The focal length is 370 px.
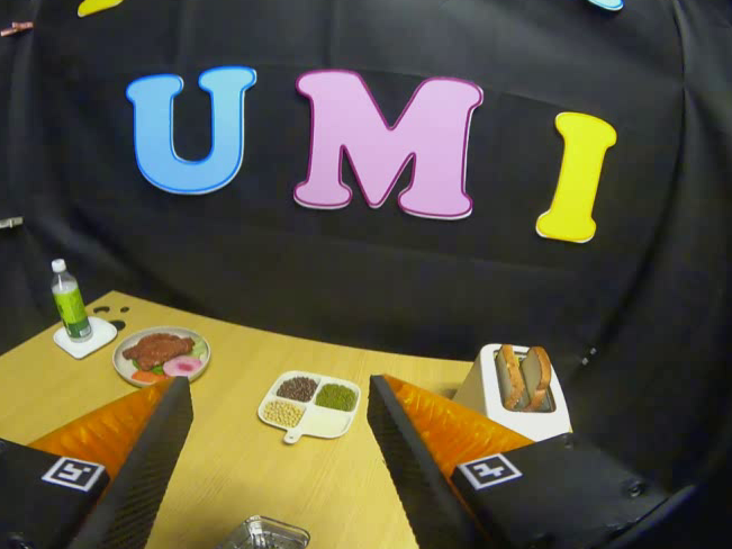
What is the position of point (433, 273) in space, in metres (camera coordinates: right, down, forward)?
(0.141, 0.000, 0.757)

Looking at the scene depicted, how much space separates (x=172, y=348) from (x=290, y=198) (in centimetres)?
43.4

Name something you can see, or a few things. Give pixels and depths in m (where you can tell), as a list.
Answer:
- pale wooden table (232, 474): 0.434 m
- small shiny see-through container (260, 543)
- white square coaster (93, 342): 0.654 m

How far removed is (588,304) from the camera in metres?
0.757

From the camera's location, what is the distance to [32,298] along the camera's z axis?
2.832 feet

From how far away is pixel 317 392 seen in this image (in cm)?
63.1

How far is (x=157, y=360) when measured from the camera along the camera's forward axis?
631 millimetres

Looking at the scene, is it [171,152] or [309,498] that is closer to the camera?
[309,498]

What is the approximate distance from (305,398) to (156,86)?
0.799m

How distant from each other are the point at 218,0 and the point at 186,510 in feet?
3.371

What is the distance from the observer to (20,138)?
65.9cm

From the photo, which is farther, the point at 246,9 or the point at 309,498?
the point at 246,9

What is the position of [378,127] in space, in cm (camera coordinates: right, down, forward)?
(3.3, -30.4, 62.7)

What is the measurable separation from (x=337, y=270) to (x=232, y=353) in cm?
30.6

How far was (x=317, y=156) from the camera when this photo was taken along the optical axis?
66.4 cm

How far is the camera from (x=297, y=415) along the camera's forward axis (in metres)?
0.568

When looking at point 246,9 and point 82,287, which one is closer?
point 246,9

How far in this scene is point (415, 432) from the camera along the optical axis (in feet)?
0.358
